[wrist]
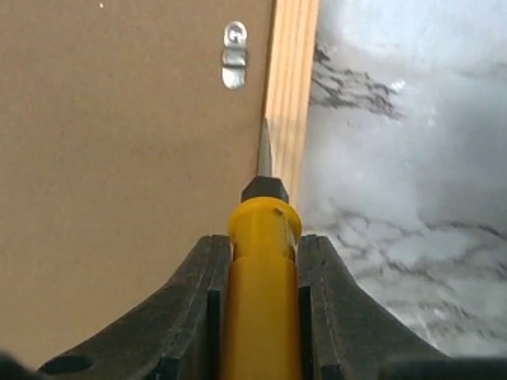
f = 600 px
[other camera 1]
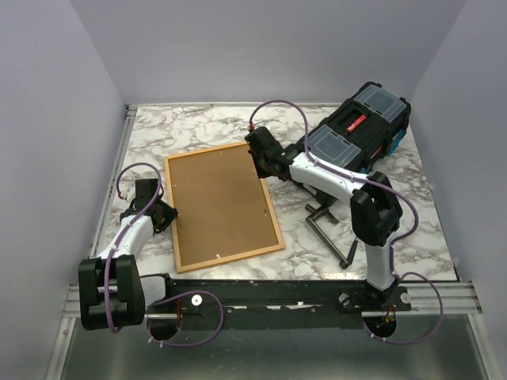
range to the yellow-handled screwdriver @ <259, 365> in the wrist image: 10.2 centimeters.
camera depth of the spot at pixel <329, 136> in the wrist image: 23.1 centimeters.
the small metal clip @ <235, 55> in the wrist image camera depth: 21.7 centimeters.
